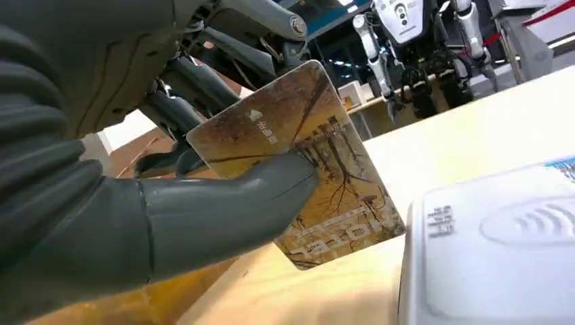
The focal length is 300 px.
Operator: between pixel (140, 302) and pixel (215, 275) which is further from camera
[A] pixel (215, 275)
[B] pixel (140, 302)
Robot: A
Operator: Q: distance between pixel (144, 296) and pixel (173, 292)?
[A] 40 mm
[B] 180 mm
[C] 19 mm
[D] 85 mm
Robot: C
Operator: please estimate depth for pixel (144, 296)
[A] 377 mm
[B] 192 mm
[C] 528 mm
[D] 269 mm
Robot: B
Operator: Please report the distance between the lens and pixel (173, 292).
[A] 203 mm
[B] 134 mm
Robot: A
